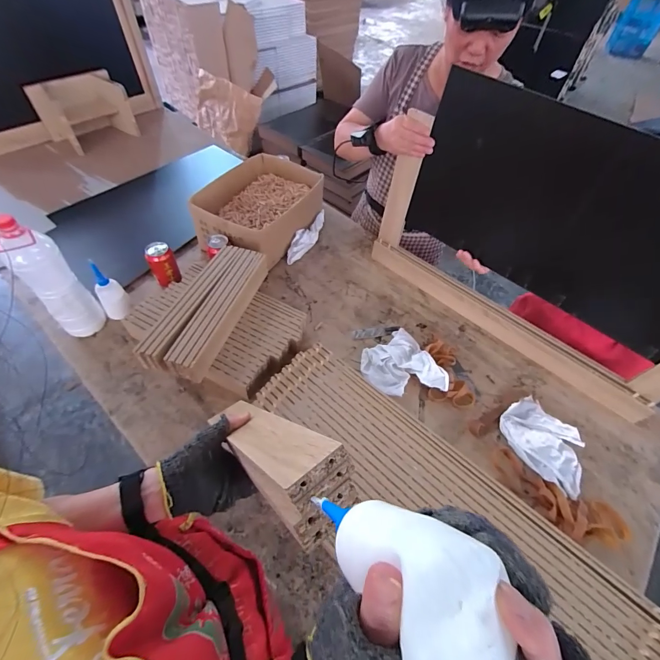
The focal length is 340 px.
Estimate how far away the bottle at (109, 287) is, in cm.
83.0
